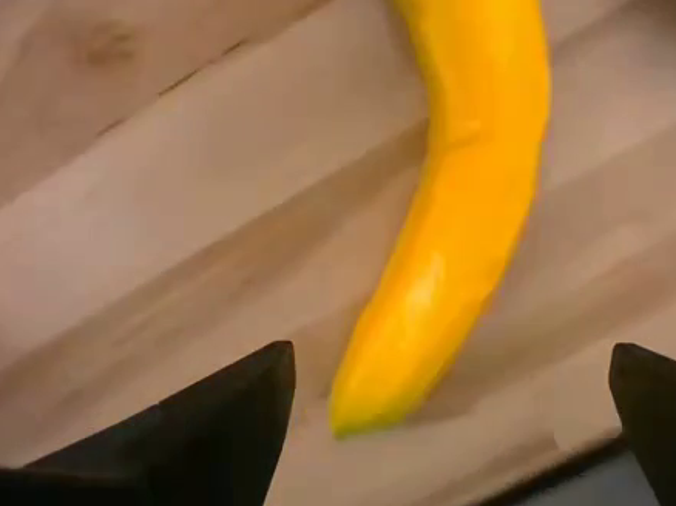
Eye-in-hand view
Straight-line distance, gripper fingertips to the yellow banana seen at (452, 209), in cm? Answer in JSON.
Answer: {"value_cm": 4.8}
